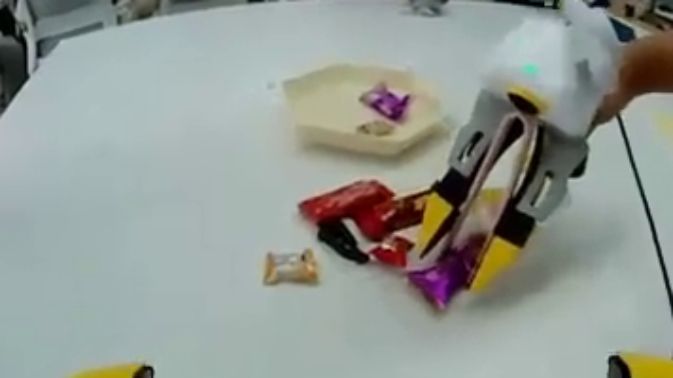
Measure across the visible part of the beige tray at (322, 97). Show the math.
Actual span: about 20.2 cm
Opposite edges: (287, 99), (443, 119)
Span in pixels = sqrt((443 - 287)^2 + (119 - 99)^2) = 157 px
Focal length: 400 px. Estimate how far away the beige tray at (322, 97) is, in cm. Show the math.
Distance from the camera = focal length * actual span / span in pixels = 400 * 20.2 / 157 = 51.5 cm
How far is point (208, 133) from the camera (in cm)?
45.2
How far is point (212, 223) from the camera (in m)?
0.333
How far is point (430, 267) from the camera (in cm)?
29.8
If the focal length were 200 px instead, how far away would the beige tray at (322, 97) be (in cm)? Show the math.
Distance from the camera = focal length * actual span / span in pixels = 200 * 20.2 / 157 = 25.7 cm
